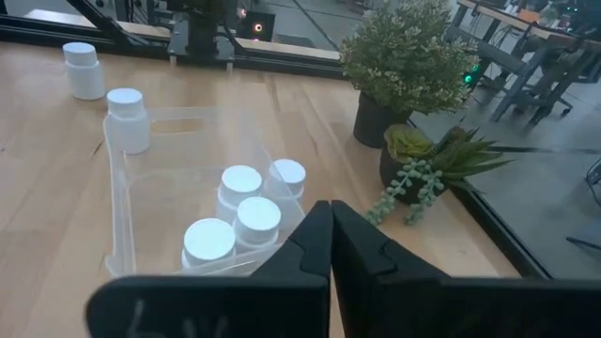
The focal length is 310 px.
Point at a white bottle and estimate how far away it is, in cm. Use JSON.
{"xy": [82, 64], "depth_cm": 41.2}
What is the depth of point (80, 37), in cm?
55.4
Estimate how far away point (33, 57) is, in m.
0.504
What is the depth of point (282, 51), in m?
0.724
